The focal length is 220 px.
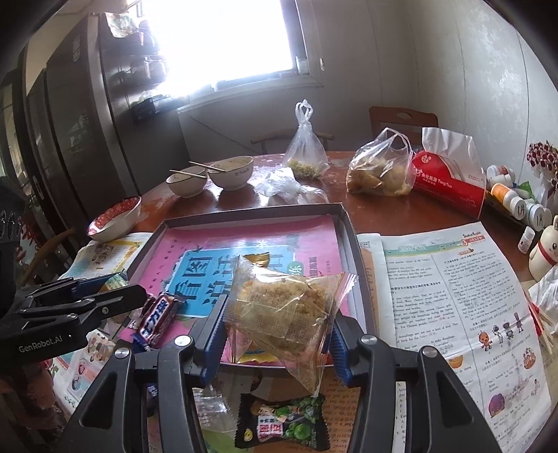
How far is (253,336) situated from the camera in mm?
91

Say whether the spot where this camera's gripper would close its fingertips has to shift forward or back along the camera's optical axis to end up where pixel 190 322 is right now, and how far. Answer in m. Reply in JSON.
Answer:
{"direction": "forward", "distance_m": 0.085}

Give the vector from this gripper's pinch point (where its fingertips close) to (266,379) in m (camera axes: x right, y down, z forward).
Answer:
(-0.010, 0.088, 0.039)

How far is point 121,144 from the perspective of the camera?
0.703m

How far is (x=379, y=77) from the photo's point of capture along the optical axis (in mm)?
863

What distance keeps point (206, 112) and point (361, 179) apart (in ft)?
3.908

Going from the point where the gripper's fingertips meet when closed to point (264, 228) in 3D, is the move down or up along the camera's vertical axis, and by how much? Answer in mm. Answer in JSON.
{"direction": "up", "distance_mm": 61}

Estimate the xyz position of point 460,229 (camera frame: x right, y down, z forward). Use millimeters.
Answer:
(301, -24, 255)

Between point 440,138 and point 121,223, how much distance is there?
702 millimetres

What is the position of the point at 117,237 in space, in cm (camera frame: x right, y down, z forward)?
(-37.0, -1.4, 39.8)

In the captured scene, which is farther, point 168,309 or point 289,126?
point 289,126

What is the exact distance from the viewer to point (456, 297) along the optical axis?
0.187m

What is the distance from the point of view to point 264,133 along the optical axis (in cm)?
119.7

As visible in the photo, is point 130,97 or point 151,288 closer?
point 151,288

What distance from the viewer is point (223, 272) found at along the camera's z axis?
26.8 centimetres

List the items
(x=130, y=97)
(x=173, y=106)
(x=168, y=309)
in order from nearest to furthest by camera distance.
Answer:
(x=168, y=309) < (x=130, y=97) < (x=173, y=106)

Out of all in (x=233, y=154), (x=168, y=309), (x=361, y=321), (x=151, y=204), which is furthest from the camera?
(x=233, y=154)

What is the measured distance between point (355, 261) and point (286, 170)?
240 mm

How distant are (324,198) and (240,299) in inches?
10.39

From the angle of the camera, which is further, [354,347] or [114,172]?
[114,172]

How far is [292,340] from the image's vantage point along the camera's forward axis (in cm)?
8.4

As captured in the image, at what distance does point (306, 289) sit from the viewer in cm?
9.6

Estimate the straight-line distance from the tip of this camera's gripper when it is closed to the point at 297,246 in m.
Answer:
0.161

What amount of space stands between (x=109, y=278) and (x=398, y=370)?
217 millimetres

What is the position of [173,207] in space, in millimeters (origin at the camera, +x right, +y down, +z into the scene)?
(-258, -91, 487)

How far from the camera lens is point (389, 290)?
0.714ft

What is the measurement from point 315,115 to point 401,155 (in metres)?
0.950
